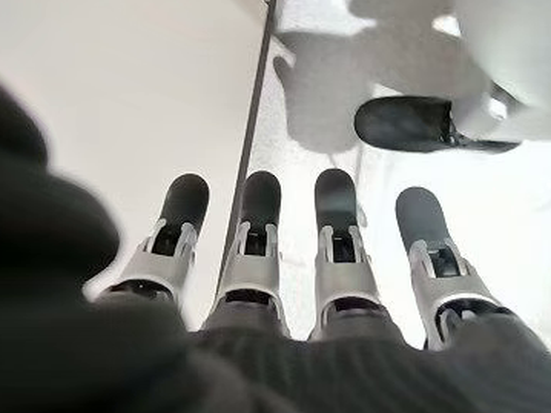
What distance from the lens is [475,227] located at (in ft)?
1.70

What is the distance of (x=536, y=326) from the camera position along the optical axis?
20.15 inches

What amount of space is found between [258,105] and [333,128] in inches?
3.77

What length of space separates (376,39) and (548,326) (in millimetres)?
370

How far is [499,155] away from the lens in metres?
0.51

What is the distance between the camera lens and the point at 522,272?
0.51m

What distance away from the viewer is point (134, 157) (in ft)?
1.01

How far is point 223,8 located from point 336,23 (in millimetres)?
185

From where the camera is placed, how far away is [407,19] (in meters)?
0.52

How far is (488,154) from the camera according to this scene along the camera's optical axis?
1.681ft

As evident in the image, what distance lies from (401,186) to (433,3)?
0.679ft

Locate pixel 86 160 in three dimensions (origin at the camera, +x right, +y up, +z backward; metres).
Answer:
(-0.111, 0.027, -0.263)

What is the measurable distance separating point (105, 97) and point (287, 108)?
0.31 m

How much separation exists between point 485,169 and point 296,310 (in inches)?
10.67

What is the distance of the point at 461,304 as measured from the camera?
9.1 centimetres

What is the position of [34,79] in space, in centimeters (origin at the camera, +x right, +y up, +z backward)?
(-11.7, 6.2, -21.5)

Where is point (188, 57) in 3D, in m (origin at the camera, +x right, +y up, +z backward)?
(-0.069, 0.117, -0.353)

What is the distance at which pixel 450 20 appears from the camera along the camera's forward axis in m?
0.51
